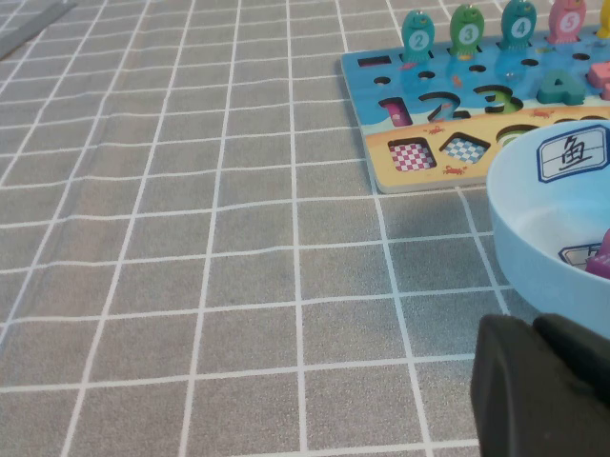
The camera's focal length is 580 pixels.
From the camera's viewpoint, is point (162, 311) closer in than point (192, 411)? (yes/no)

No.

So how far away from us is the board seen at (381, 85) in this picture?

Approximately 425mm.

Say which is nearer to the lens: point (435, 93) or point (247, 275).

Point (247, 275).

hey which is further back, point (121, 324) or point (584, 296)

Point (121, 324).

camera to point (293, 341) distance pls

Approximately 262mm.

